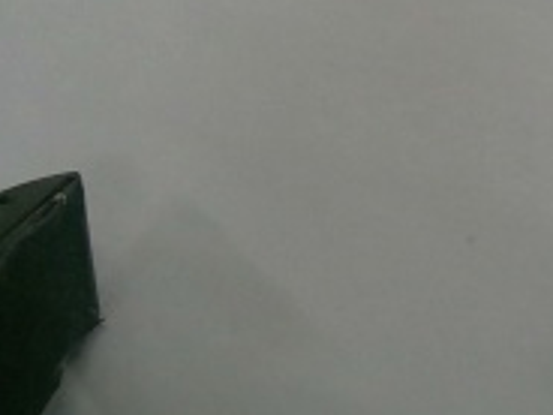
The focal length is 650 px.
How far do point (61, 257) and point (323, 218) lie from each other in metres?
0.044

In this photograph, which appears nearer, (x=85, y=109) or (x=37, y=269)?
(x=37, y=269)

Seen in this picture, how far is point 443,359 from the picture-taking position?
0.103 meters

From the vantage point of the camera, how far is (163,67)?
0.412 feet

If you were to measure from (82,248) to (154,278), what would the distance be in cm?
2.2

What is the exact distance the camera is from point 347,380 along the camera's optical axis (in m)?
0.104

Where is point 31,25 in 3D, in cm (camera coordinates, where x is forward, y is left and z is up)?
(13.2, 4.8, 3.6)

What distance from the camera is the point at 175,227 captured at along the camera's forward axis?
0.378ft

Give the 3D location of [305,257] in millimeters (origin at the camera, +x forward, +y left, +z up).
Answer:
(111, -5, -8)

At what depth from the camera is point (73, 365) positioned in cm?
10.1

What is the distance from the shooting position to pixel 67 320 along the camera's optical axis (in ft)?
0.288

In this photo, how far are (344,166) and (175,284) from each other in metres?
0.035

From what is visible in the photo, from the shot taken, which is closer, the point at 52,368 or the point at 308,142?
the point at 52,368

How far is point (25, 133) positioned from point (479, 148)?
0.076 meters

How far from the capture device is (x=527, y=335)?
103 mm

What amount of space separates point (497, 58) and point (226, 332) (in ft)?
0.229

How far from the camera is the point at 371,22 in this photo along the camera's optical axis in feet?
0.407

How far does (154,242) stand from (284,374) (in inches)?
1.23

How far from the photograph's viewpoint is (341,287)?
0.357 ft

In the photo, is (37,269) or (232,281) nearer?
(37,269)

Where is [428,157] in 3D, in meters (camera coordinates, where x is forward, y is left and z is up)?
(0.114, -0.027, 0.009)
